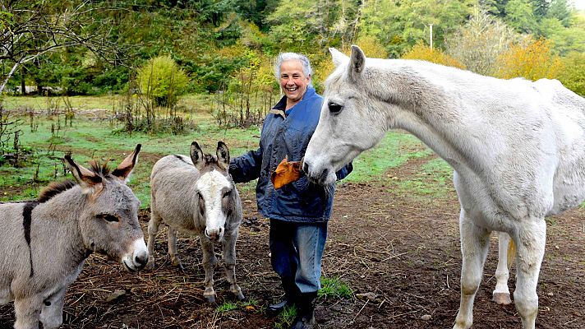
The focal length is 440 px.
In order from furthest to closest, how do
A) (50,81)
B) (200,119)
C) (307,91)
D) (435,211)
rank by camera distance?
(50,81), (200,119), (435,211), (307,91)

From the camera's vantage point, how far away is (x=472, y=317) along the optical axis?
389cm

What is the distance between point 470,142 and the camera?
293 centimetres

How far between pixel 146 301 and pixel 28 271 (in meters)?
1.24

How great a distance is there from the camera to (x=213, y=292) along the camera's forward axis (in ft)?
14.0

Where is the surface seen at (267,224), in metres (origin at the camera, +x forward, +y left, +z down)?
(6.50, 0.37, 0.90)

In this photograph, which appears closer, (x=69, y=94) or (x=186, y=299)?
(x=186, y=299)

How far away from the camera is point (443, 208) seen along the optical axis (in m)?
7.60

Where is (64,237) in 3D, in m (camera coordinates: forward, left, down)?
(3.36, 1.76, 0.56)

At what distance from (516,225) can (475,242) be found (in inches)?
23.2

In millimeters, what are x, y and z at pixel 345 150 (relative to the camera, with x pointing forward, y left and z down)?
(2955, -359, -97)

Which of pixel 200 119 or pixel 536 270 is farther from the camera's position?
pixel 200 119

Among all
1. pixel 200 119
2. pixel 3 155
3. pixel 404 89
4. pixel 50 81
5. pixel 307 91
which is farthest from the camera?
pixel 50 81

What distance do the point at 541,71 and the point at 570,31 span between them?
33.1 m

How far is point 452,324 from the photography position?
3.93m

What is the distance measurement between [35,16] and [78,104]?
17799mm

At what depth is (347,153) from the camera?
2.99 metres

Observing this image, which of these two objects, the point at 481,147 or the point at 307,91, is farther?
the point at 307,91

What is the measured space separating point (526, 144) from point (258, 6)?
4401 cm

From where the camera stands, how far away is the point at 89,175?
328 cm

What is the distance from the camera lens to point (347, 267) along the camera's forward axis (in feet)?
16.6

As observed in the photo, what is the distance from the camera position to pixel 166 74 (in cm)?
2020

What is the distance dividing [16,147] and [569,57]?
28903 millimetres
